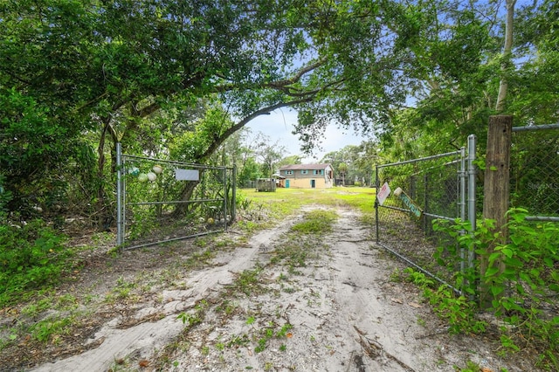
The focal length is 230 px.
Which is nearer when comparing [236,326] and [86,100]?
[236,326]

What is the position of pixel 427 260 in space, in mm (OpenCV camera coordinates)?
(2459, 1240, 3766)

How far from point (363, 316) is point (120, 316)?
2.50 metres

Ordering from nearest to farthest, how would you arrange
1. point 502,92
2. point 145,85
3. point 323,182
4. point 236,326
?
1. point 236,326
2. point 145,85
3. point 502,92
4. point 323,182

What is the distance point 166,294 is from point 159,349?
3.41 ft

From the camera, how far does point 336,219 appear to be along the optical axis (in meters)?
8.17

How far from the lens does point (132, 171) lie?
4.36 metres

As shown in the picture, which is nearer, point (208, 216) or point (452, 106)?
point (452, 106)

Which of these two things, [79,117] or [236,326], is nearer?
[236,326]

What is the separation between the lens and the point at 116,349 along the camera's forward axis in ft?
6.07

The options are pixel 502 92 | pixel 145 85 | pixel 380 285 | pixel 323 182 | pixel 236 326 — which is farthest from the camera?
pixel 323 182

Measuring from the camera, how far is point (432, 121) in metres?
5.81

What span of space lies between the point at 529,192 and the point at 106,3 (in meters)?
6.93

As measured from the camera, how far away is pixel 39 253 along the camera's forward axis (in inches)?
121

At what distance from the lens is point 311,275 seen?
3369 millimetres

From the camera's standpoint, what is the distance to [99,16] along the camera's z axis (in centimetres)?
366

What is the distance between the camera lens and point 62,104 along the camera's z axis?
3961 mm

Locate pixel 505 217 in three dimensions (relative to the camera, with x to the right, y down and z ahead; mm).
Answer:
(1937, 274, 1945)

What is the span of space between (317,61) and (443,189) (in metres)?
5.70

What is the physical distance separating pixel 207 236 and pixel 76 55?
14.1 feet

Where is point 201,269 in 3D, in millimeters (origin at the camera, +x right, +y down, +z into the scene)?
(-1245, 1329, 3611)

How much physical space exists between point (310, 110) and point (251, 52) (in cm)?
427

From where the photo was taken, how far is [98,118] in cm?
539
